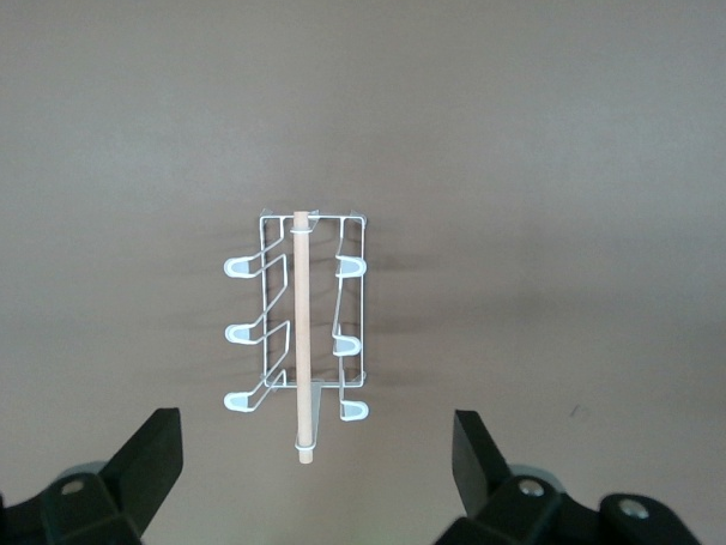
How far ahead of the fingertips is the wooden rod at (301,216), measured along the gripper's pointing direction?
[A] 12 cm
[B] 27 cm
[B]
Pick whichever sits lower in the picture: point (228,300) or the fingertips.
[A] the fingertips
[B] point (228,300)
[A]
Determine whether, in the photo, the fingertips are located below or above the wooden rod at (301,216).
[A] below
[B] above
[A]
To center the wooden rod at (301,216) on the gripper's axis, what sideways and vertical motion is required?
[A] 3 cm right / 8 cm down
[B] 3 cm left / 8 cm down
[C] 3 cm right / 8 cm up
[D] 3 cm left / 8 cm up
[D]
